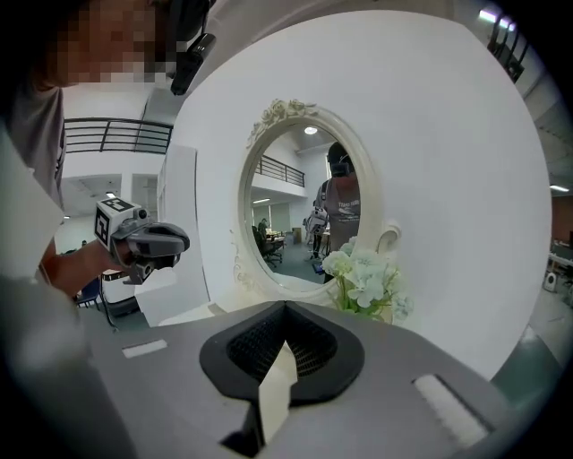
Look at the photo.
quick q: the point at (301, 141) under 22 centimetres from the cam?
no
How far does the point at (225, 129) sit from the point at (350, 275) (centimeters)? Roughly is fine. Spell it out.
ninety-two centimetres
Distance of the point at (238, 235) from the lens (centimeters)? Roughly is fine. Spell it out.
fifty-eight centimetres
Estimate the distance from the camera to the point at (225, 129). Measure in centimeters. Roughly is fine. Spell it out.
sixty-four centimetres
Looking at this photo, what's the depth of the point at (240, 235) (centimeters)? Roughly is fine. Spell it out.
fifty-seven centimetres
